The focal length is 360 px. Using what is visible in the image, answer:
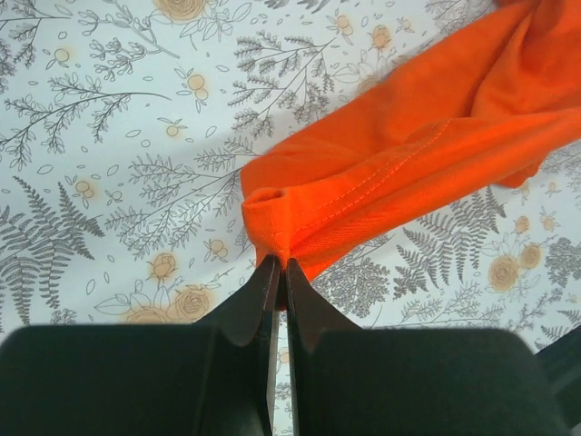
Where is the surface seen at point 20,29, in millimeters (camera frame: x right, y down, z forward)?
(-181, -132, 243)

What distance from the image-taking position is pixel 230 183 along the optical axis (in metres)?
0.293

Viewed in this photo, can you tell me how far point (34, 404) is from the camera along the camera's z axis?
29 millimetres

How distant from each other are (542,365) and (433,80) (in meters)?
0.357

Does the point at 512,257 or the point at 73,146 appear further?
the point at 512,257

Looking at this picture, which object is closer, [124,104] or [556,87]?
[124,104]

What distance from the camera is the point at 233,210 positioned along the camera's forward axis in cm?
29.6

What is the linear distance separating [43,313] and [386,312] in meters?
0.294

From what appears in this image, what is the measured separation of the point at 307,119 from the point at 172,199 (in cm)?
13.1

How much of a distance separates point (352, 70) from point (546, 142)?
0.577 ft

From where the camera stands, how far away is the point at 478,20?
0.333 m

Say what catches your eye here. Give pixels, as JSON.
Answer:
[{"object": "cloth", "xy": [399, 163]}]

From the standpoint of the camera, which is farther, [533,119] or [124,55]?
[533,119]

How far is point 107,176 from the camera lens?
267 millimetres

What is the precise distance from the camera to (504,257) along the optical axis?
38.3 cm

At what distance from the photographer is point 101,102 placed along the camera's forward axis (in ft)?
0.857

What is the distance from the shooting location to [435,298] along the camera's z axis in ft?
1.189

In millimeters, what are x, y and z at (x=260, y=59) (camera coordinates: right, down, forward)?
(-19, -132, 290)
